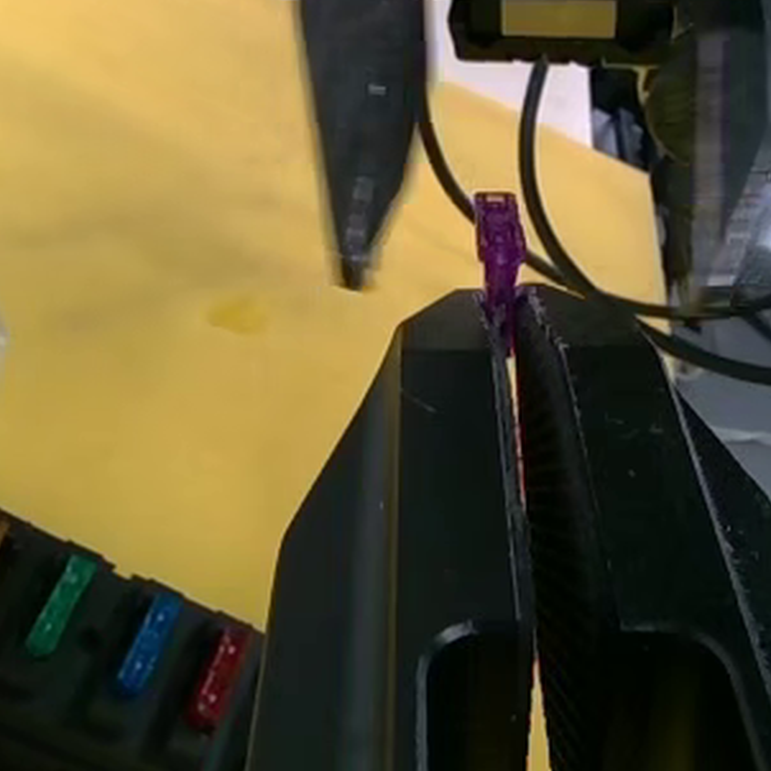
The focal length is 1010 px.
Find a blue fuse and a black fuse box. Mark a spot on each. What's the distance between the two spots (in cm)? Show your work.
Blue fuse: pixel (157, 629), depth ≈ 18.5 cm
Black fuse box: pixel (42, 698), depth ≈ 16.9 cm
Offset across the image ≈ 1.7 cm
Depth offset = 18.5 - 16.9 = 1.6 cm
Distance = sqrt(offset across the image^2 + depth offset^2) = sqrt(1.7^2 + 1.6^2) = 2.3 cm
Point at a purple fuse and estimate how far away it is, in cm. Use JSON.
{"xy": [501, 246], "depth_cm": 10.2}
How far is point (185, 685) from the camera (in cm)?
18.3
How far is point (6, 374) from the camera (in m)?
0.246
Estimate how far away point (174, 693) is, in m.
0.182
